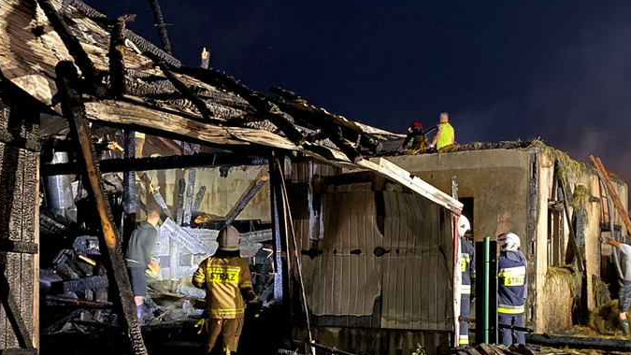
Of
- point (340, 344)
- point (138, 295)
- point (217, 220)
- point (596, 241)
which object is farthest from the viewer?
point (217, 220)

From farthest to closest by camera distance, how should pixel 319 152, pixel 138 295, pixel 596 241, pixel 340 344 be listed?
1. pixel 596 241
2. pixel 138 295
3. pixel 340 344
4. pixel 319 152

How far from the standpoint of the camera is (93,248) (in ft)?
41.7

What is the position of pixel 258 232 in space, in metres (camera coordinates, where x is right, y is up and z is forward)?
(-1.47, -1.48, 15.86)

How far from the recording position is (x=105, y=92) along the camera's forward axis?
17.0ft

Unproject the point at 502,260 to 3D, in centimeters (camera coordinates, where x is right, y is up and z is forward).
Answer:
(301, -133, 902)

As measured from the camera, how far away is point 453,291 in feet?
27.0

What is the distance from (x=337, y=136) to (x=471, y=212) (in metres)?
6.69

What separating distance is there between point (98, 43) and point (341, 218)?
4.70 metres

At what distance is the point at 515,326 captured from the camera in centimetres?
846

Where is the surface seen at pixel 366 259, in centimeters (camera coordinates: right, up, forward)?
(80, -126, 885)

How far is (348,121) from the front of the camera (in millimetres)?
6360

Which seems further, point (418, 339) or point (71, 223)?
point (71, 223)

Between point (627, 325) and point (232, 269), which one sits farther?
point (627, 325)

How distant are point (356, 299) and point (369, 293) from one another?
22 cm

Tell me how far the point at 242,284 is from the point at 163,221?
8.95m

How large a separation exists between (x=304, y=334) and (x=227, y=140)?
3.73m

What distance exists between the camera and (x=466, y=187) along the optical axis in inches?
493

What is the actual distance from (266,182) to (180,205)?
3165mm

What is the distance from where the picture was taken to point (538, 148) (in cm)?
1194

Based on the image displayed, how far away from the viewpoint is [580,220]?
1327cm

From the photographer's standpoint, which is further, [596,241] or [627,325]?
[596,241]

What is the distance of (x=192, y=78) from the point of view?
237 inches
